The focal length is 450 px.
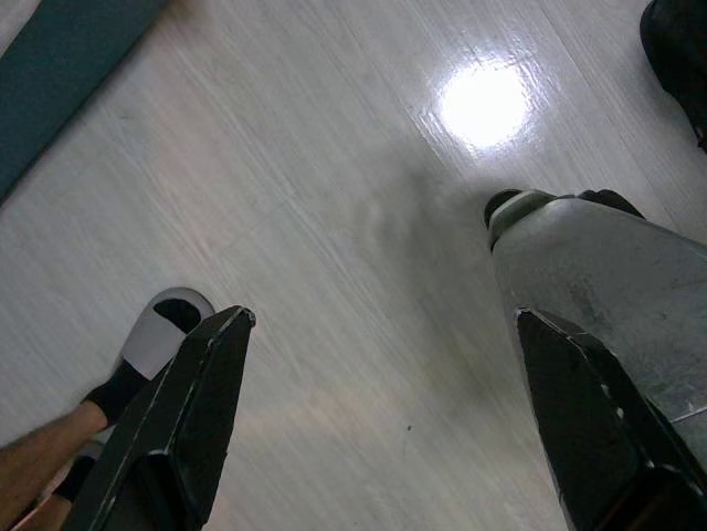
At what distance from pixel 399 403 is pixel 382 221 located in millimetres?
241

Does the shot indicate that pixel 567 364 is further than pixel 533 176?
No

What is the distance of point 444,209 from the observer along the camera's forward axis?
1.785 ft

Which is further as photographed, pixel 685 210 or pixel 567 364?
pixel 685 210

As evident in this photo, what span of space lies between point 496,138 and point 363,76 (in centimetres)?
17.0

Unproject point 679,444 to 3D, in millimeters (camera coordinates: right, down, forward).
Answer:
(49, 27, 67)

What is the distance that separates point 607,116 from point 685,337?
483mm

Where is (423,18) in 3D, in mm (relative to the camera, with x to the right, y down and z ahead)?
(76, -277, 508)

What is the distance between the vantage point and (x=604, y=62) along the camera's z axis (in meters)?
0.50

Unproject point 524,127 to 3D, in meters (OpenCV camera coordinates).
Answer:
(0.193, -0.155, 0.517)

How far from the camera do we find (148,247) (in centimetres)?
59.4

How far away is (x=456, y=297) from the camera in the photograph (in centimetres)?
56.0

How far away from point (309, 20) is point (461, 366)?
457mm

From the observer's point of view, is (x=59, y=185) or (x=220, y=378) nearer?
(x=220, y=378)

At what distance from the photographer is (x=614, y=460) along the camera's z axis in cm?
7.0

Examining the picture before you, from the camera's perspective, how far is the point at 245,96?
0.55m

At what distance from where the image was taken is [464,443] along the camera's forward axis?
0.59 metres

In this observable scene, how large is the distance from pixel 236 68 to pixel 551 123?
1.231 feet

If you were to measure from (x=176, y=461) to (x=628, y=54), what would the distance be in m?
0.59

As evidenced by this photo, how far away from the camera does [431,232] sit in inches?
21.66

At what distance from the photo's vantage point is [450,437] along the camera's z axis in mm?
598
